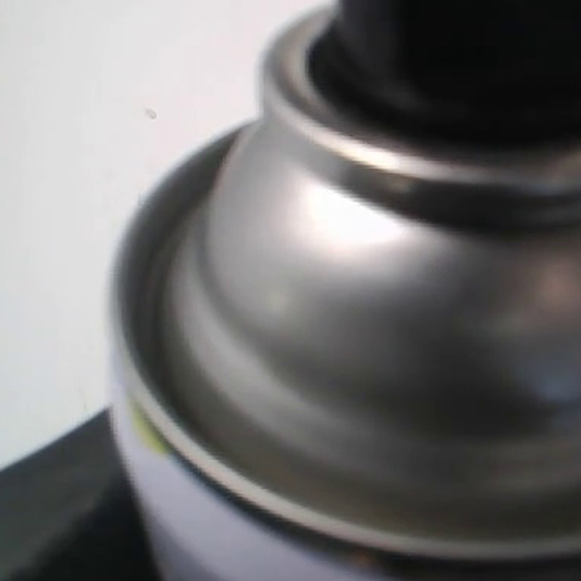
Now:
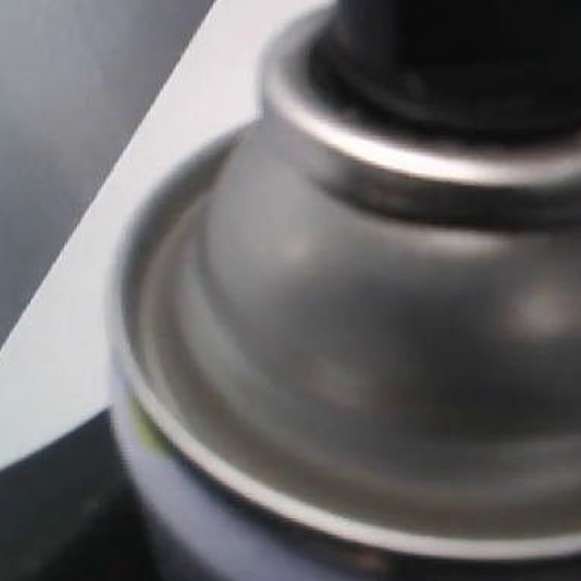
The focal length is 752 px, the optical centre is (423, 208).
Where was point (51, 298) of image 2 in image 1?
out of view
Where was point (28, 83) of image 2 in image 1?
out of view
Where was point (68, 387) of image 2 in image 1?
[7, 372]
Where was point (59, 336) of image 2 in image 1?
out of view
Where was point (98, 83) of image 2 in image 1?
out of view
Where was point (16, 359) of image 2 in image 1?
out of view
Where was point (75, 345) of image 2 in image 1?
[1, 324]
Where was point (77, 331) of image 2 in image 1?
out of view
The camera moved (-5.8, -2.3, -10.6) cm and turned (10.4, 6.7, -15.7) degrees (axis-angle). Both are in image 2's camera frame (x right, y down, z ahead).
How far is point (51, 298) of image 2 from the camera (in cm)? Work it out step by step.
In image 1: out of view, so can't triangulate
Depth by eye ≈ 45.4 cm
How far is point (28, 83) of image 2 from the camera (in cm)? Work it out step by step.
In image 1: out of view, so can't triangulate
Depth by eye ≈ 53.7 cm
